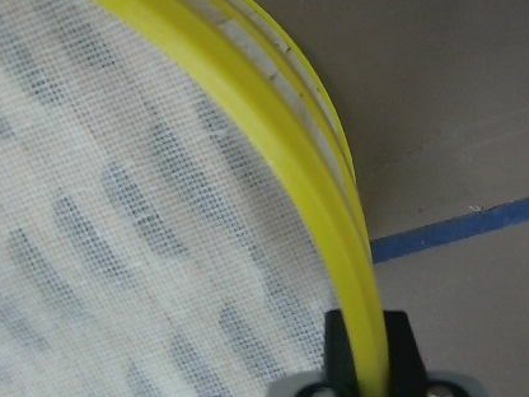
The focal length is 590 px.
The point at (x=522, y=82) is 0 cm above the work surface.
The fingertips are 9 cm off the work surface.
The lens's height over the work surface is 23 cm.
